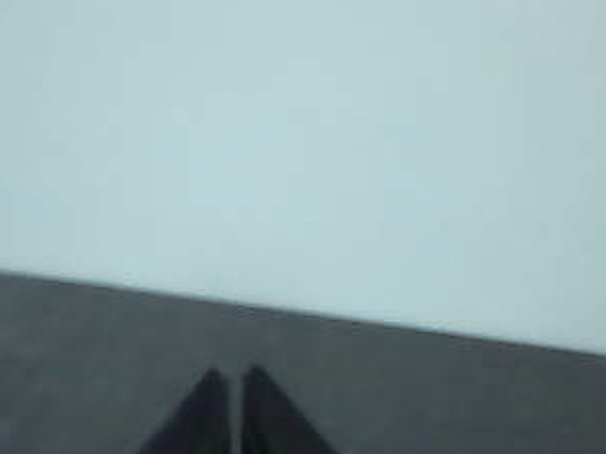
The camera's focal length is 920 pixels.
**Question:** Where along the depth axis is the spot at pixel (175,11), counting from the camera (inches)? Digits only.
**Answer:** 28.7

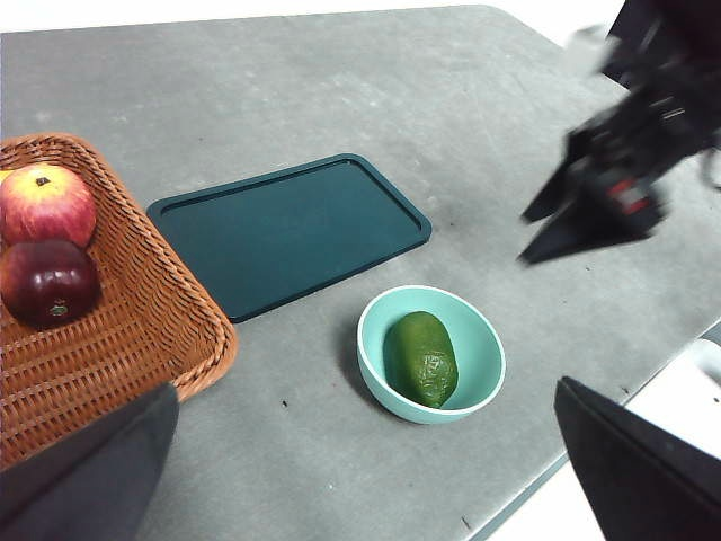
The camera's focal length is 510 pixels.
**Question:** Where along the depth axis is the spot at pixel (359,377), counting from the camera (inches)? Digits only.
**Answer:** 17.1

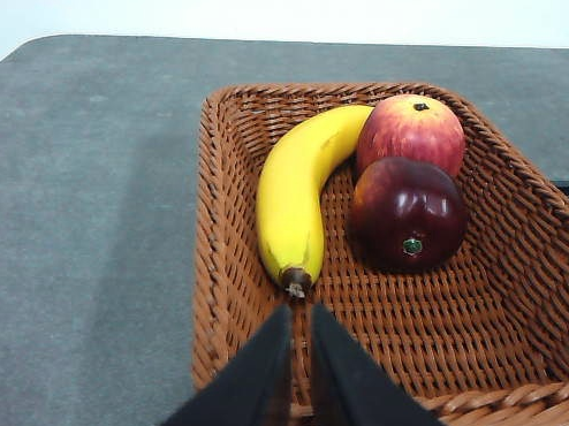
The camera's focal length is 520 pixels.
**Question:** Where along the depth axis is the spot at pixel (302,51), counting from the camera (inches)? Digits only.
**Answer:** 26.5

